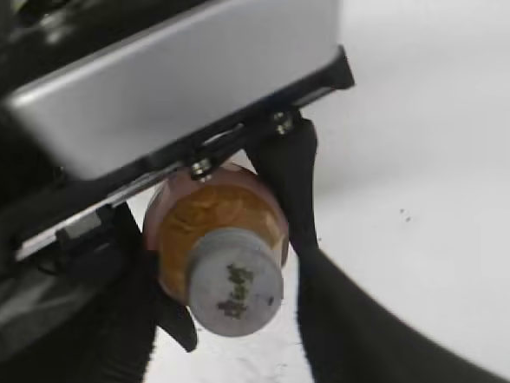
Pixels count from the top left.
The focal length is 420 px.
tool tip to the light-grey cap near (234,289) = 0.3 cm
